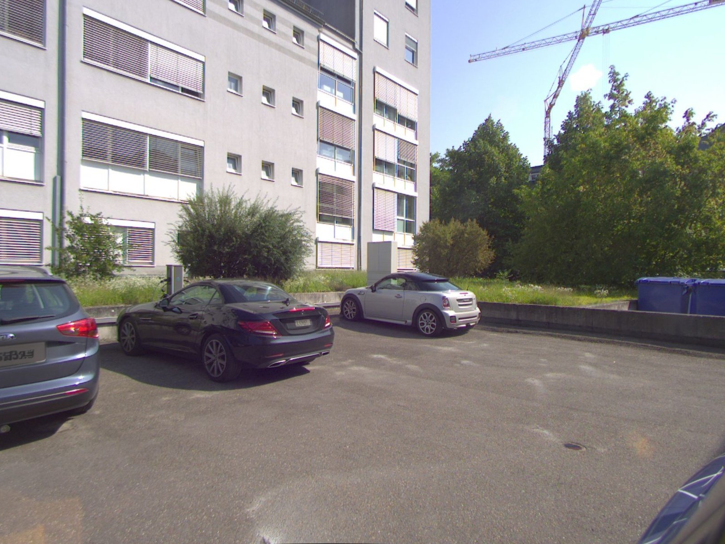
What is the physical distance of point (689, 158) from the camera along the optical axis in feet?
53.5

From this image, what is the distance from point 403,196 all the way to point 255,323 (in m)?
22.2

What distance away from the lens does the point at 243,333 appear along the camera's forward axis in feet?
18.1

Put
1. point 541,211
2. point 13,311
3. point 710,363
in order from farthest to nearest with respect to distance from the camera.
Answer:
point 541,211 → point 710,363 → point 13,311

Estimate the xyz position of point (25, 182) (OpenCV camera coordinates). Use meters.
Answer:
(-9.36, -2.38, 11.84)

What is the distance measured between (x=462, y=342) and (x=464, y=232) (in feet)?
45.3

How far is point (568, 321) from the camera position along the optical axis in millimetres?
10599

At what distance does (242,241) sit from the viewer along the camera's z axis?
39.3ft

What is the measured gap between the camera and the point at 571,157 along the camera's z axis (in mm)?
18888

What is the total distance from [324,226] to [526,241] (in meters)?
8.94

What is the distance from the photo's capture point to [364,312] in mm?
11533

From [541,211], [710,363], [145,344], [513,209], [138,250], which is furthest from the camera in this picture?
[513,209]

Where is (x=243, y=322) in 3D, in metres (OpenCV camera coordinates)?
(-1.53, 0.62, 5.68)

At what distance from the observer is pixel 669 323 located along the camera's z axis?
9.30 m

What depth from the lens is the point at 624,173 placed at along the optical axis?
17.7 meters

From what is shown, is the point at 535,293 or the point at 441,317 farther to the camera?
the point at 535,293

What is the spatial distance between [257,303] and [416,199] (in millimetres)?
23072

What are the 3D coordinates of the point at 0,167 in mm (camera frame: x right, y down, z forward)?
(-9814, -2716, 11505)

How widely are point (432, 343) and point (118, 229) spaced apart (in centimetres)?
1082

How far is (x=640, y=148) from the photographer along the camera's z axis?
20607mm

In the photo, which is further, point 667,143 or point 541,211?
point 541,211

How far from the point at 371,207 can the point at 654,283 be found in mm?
13714

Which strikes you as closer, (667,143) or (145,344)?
(145,344)
